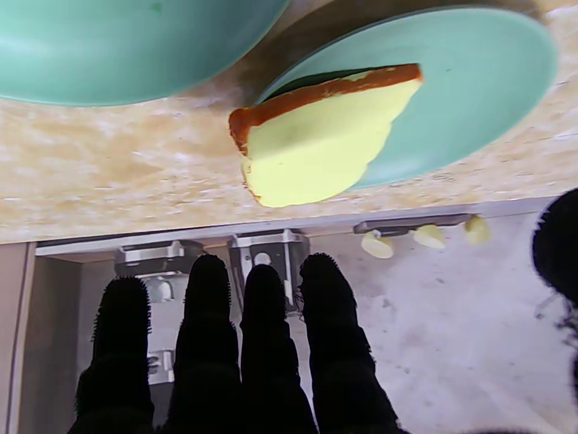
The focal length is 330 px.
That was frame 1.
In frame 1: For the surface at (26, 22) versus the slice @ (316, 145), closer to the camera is the surface at (26, 22).
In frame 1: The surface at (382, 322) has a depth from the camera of 44 centimeters.
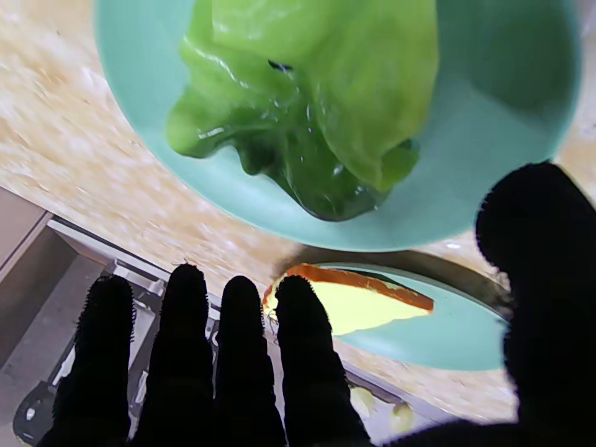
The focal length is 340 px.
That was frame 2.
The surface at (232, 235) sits 30 centimeters from the camera.
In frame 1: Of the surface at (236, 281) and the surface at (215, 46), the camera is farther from the surface at (236, 281).
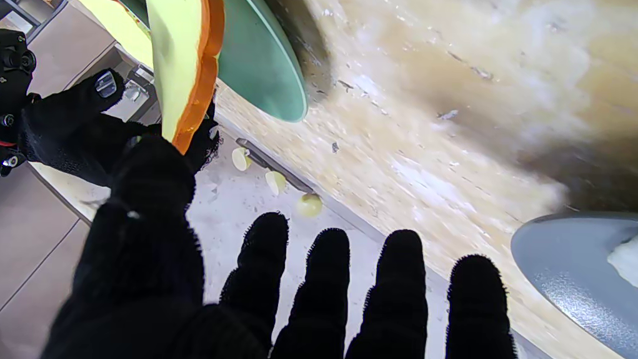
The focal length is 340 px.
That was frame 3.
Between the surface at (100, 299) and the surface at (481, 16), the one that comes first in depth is the surface at (100, 299).
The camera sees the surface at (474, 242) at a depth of 30 centimeters.
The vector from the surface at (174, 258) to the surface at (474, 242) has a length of 28 centimeters.
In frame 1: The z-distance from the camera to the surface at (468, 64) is 18 centimeters.
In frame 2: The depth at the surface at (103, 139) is 24 centimeters.
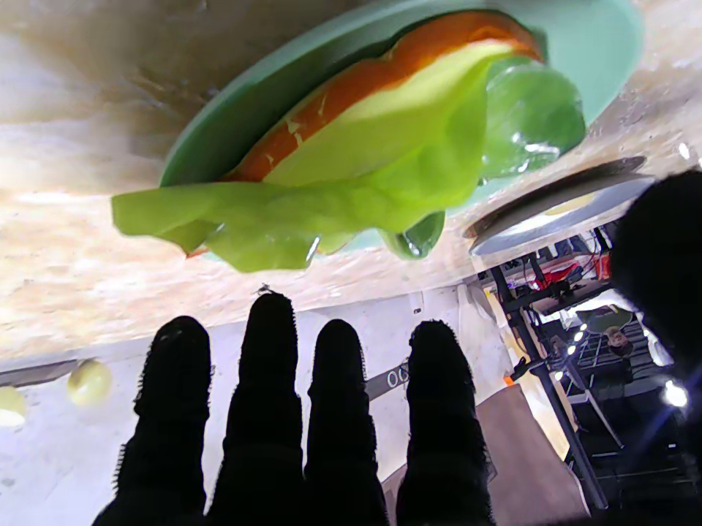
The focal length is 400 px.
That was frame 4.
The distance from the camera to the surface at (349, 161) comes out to 13 centimeters.
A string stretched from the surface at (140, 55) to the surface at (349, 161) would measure 6 centimeters.
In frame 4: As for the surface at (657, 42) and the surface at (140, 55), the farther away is the surface at (657, 42).
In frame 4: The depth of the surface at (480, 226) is 43 centimeters.
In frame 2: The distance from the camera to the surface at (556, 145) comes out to 12 centimeters.
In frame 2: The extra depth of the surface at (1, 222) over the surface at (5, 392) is 5 centimeters.
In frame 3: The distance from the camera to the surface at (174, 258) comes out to 7 centimeters.
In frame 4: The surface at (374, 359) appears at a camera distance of 75 centimeters.
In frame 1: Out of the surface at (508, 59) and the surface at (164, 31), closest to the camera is the surface at (164, 31).
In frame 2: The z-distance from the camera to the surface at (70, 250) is 42 centimeters.
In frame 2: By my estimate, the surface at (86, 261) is 42 centimeters from the camera.
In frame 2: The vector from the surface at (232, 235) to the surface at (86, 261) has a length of 25 centimeters.
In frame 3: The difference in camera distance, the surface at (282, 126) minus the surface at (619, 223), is 27 centimeters.
